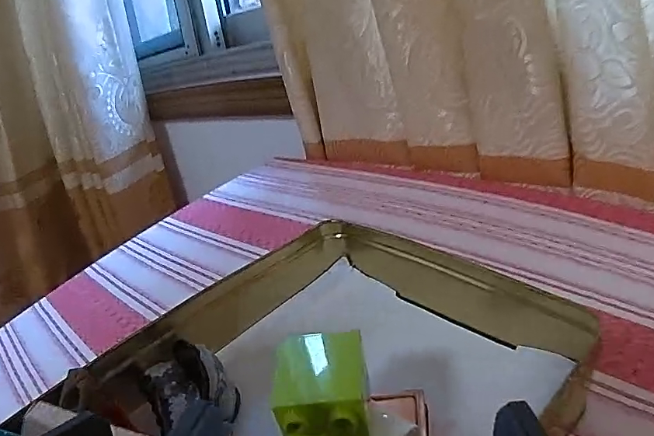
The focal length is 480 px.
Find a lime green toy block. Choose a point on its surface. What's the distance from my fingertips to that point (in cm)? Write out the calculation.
Where the fingertips would meet: pixel (360, 414), depth ~ 12.9 cm
Lime green toy block: pixel (321, 373), depth ~ 16.4 cm
Ahead = object depth - fingertip depth = 16.4 - 12.9 = 3.5 cm
Right of the fingertips ~ -1.3 cm
Down from the fingertips ~ -0.5 cm
Distance = sqrt(ahead**2 + right**2 + down**2) = sqrt(3.5**2 + (-1.3)**2 + (-0.5)**2) = 3.8 cm
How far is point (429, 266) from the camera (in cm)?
27.6
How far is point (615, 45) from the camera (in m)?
0.297
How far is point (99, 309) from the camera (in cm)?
37.8
